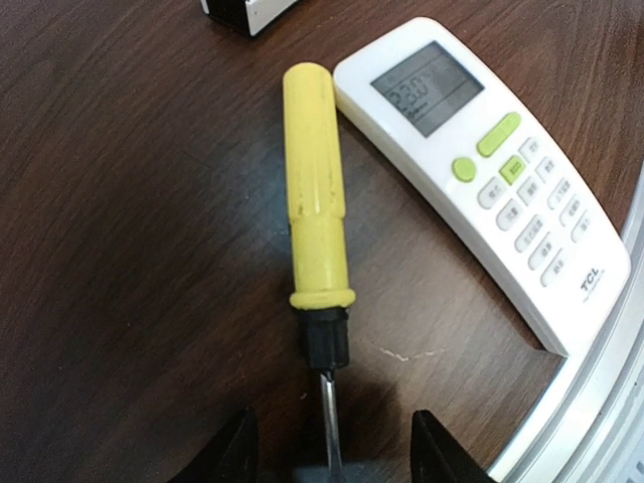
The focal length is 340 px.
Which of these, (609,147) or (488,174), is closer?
(488,174)

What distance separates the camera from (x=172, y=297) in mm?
105

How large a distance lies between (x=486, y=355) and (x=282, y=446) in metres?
0.079

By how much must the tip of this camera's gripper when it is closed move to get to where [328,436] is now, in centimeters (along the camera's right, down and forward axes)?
(-0.2, 0.4, 0.1)

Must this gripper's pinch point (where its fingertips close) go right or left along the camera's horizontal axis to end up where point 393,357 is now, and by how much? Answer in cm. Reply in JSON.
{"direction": "right", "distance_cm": 2.0}

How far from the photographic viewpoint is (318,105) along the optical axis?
10.1 centimetres

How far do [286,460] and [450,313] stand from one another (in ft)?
0.253

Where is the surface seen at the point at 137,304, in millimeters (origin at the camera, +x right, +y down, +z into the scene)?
(-67, 18, 103)

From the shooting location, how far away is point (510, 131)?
0.345 ft

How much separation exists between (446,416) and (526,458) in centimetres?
4.8

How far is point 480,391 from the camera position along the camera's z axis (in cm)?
11.0

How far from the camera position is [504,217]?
100 mm

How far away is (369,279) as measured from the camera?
0.364 ft

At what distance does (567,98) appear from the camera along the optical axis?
13.0 centimetres

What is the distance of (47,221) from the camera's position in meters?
0.103

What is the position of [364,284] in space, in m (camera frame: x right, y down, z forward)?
(0.011, 0.011, 0.111)

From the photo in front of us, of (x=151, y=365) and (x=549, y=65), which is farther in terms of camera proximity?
(x=549, y=65)

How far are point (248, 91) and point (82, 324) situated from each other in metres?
0.107

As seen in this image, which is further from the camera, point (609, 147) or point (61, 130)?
point (609, 147)

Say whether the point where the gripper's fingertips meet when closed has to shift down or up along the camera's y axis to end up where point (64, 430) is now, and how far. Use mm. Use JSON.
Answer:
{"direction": "down", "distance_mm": 19}

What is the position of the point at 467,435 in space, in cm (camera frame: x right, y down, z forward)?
(5.1, 6.9, 10.8)

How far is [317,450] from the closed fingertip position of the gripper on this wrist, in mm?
19

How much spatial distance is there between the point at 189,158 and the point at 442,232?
0.306 ft

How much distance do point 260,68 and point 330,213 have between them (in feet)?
0.225

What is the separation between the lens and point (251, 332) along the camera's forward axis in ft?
0.347
